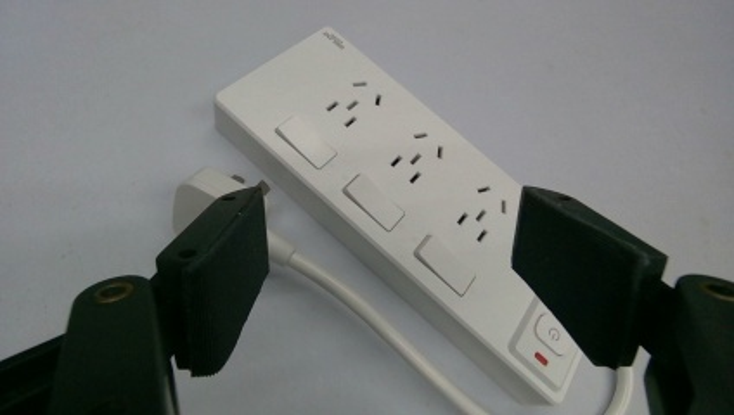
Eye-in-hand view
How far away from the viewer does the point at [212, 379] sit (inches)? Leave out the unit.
6.0
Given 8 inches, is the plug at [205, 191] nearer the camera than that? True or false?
true
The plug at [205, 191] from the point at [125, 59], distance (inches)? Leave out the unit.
4.6
